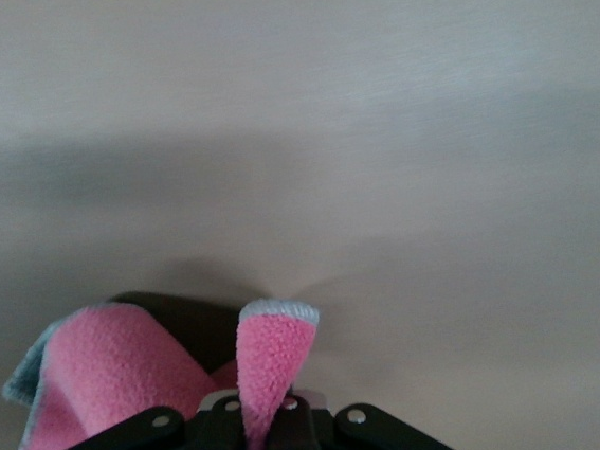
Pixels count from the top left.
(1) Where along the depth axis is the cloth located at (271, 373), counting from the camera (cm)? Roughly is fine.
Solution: 12 centimeters, roughly.
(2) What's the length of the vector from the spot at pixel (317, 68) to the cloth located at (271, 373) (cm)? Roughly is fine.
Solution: Roughly 13 centimeters in a straight line.
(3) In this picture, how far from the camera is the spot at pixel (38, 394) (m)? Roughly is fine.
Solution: Depth: 0.16 meters.
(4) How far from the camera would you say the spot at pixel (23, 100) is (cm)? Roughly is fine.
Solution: Its depth is about 18 centimeters.
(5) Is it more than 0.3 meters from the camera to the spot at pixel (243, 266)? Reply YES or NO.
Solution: NO
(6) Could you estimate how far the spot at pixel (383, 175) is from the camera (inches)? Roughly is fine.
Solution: I'd say 8 inches.
